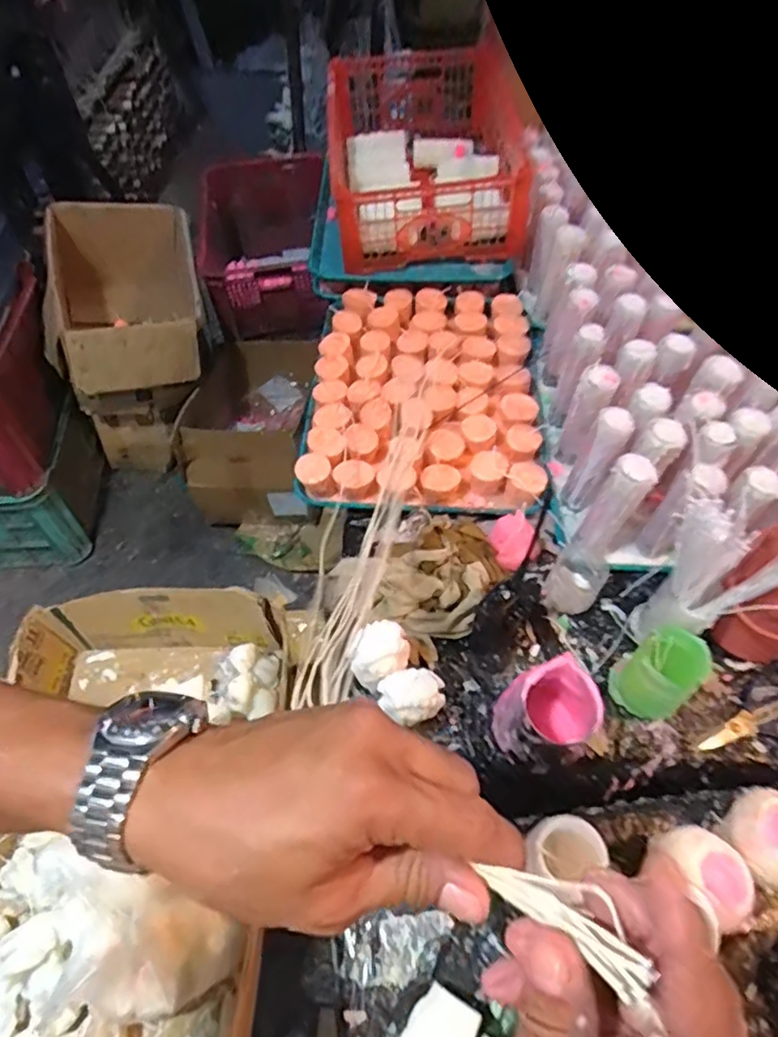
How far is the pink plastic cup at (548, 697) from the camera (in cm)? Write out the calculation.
Edge pixels: (493, 708), (604, 708)
Physical size ~ 11.7 cm
Size in pixels = 604 - 493 = 111 px
Focal length ~ 620 px
Distance from the camera = focal length * physical size / size in pixels = 620 * 11.7 / 111 = 65.4 cm
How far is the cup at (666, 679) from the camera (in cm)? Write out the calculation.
Edge pixels: (621, 708), (702, 638)
Physical size ~ 11.8 cm
Size in pixels = sqrt((702 - 621)**2 + (708 - 638)**2) = 107 px
Distance from the camera = focal length * physical size / size in pixels = 620 * 11.8 / 107 = 68.4 cm
